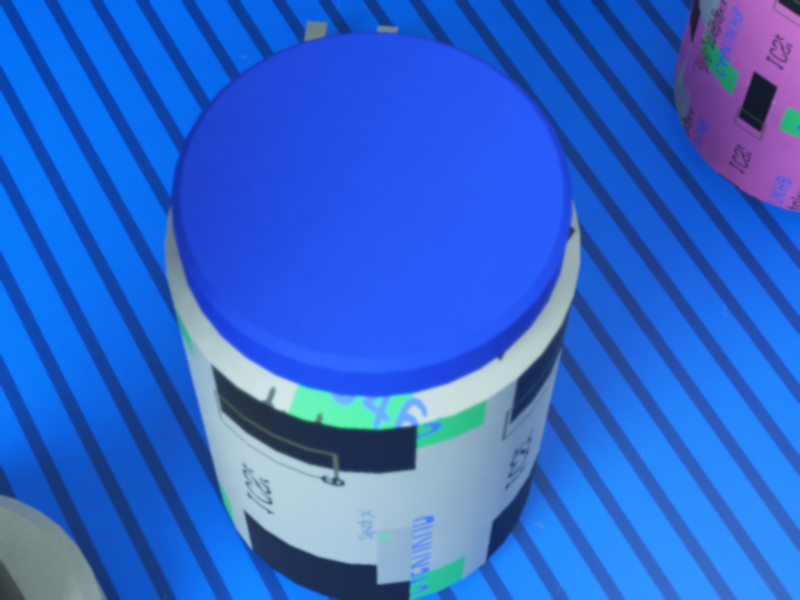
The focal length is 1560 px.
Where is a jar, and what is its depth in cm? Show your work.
Location: (373, 306)
Endpoints: (176, 315), (568, 315)
Size in pixels = 568 - 176 = 392 px
Physical size ≈ 8.0 cm
Distance from the camera = focal length · physical size / size in pixels = 1560 · 8.0 / 392 = 31.8 cm
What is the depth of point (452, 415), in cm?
30.7
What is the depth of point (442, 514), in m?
0.356
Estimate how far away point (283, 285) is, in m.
0.298
